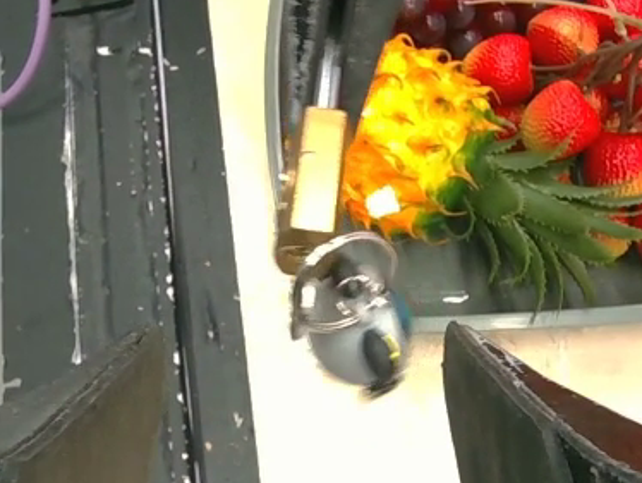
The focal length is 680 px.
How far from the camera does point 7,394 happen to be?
0.405 m

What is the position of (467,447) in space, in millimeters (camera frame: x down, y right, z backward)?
(38, 27, -124)

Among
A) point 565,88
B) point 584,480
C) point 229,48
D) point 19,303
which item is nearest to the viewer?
point 584,480

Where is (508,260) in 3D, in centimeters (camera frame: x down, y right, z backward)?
(1.0, 9.9, -36.0)

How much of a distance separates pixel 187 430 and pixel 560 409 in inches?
13.21

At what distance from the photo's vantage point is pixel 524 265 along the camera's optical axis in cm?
33.5

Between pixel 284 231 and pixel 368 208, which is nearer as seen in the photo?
pixel 284 231

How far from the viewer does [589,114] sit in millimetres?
341

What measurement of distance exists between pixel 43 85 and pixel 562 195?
1.132 ft

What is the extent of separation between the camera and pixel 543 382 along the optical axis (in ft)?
0.347

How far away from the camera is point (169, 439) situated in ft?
1.292

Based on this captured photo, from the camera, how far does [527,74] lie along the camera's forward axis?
0.368 m

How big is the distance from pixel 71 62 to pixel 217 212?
6.04 inches

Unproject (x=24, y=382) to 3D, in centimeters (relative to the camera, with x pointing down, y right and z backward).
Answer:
(8.6, -18.1, -40.6)

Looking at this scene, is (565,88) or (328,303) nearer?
(328,303)

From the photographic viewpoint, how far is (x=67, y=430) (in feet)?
0.291

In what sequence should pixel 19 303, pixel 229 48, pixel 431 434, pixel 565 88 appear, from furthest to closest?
pixel 229 48
pixel 19 303
pixel 431 434
pixel 565 88

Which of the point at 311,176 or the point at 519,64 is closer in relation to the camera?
the point at 311,176

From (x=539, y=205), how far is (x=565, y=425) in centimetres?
25.8

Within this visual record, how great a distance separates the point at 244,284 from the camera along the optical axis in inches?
16.44

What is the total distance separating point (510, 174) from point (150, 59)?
261mm

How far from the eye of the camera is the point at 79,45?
0.470 metres

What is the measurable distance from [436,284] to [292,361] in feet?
0.318
